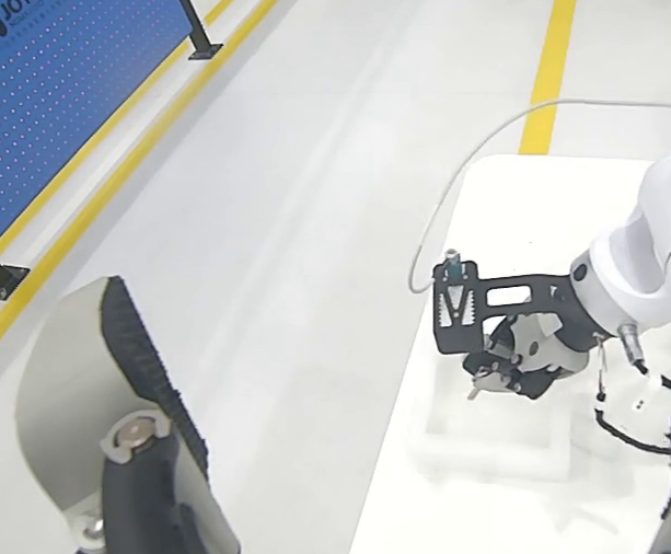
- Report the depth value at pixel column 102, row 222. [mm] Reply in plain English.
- Relative to the camera, pixel column 102, row 222 sits at a depth of 2113 mm.
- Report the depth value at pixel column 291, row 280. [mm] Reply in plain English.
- Relative to the camera, pixel column 291, row 280 sits at a depth of 1622 mm.
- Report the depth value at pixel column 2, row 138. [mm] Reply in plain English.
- Relative to the camera, pixel column 2, row 138 sits at a depth of 1970 mm.
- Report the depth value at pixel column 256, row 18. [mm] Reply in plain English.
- Relative to the camera, pixel column 256, row 18 sits at a depth of 2975 mm.
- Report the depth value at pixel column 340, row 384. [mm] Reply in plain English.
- Relative to the camera, pixel column 340, row 384 sits at a depth of 1334 mm.
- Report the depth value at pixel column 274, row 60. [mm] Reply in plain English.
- Relative to the camera, pixel column 274, row 60 sits at a depth of 2583 mm.
